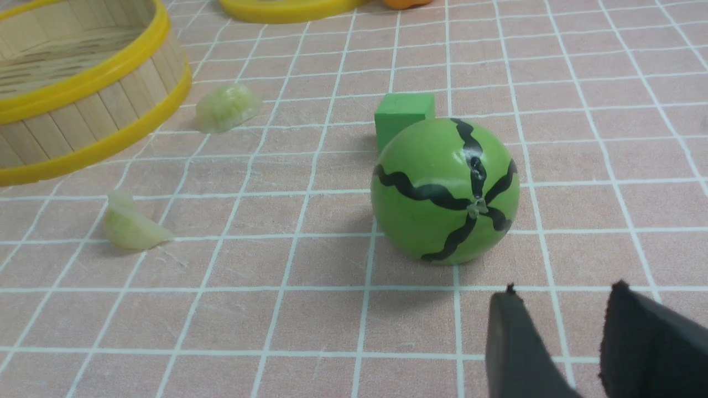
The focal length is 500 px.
Prompt: What's the depth to the green block? A rough figure will do.
Response: About 325 millimeters.

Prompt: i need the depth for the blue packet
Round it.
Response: Not in view.

Prompt: Find a toy watermelon and give the pixel.
Response: (444, 191)

Prompt: Which lies at a shorter distance from the camera: point (124, 219) or point (260, 95)?
Response: Point (124, 219).

